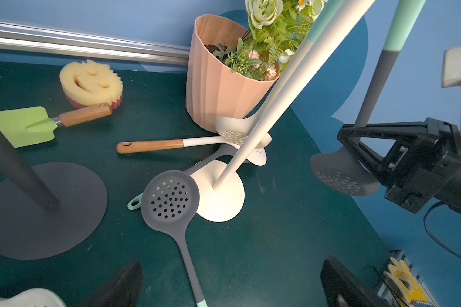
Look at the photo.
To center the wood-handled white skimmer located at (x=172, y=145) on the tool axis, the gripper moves 12.0 cm to the left and 5.6 cm down.
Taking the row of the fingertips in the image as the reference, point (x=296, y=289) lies below it.
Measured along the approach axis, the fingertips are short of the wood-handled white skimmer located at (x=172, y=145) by 27.6 cm.
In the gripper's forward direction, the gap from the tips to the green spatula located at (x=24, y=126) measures 22.3 cm.
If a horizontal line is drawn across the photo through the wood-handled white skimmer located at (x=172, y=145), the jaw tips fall below it.
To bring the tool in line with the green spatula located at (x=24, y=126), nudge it left.
